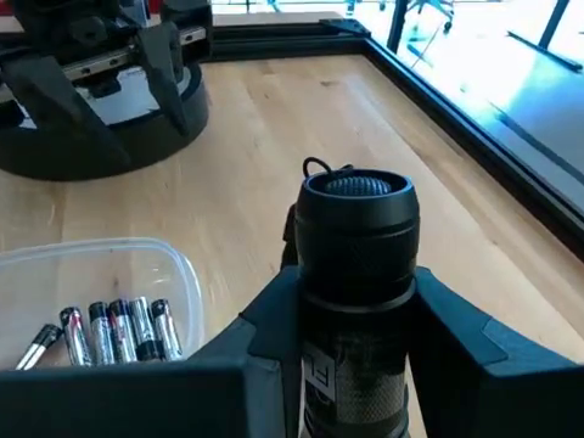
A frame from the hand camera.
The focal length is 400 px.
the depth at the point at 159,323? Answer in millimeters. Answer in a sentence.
It's 228 mm away.

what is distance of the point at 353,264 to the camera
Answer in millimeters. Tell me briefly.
Maybe 82 mm.

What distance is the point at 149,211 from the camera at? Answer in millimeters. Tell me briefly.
Roughly 305 mm from the viewpoint.

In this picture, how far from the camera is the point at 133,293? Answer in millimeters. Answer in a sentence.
I'd say 251 mm.

